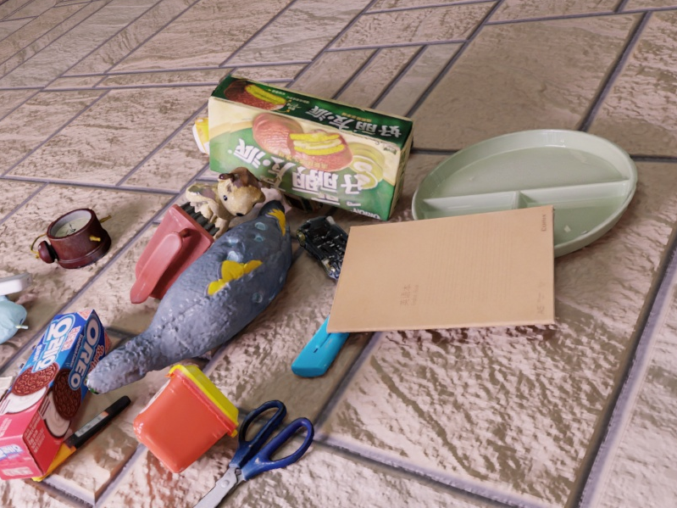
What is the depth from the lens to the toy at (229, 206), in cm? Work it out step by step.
Opposite edges: (199, 214), (252, 174)
Real size across the line of sight ≈ 8.2 cm
Size in pixels = √((252 - 199)² + (214 - 174)²) = 66 px
Focal length ≈ 780 px
Distance from the camera = focal length · real size / size in pixels = 780 · 8.2 / 66 = 96.9 cm
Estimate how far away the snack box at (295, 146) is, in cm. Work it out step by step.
Opposite edges: (207, 123), (403, 171)
Real size across the line of sight ≈ 24.3 cm
Size in pixels = √((403 - 207)² + (171 - 123)²) = 202 px
Distance from the camera = focal length · real size / size in pixels = 780 · 24.3 / 202 = 93.8 cm
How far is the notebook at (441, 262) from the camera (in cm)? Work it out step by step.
Opposite edges: (340, 273), (553, 264)
Real size across the line of sight ≈ 21.1 cm
Size in pixels = √((553 - 340)² + (273 - 264)²) = 213 px
Distance from the camera = focal length · real size / size in pixels = 780 · 21.1 / 213 = 77.3 cm
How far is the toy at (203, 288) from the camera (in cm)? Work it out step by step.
Opposite edges: (96, 393), (284, 205)
Real size across the line of sight ≈ 29.3 cm
Size in pixels = √((284 - 96)² + (393 - 205)²) = 266 px
Distance from the camera = focal length · real size / size in pixels = 780 · 29.3 / 266 = 85.9 cm
